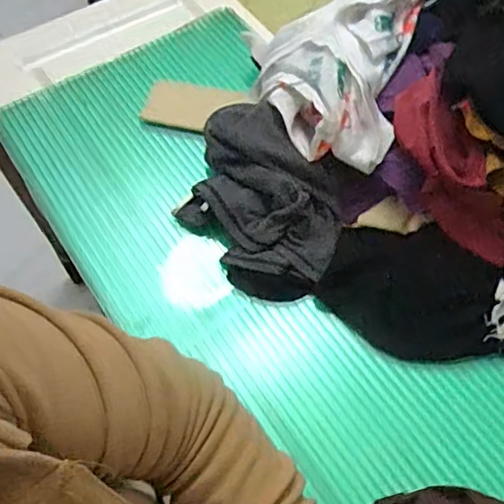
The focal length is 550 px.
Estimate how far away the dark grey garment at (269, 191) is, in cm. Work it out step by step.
Endpoints: (204, 127), (327, 269)
Physical span ≈ 22.3 cm
Span in the image = √((327 - 204)² + (269 - 127)²) = 188 px
Distance = focal length × physical span / span in the image = 550 × 22.3 / 188 = 65.2 cm
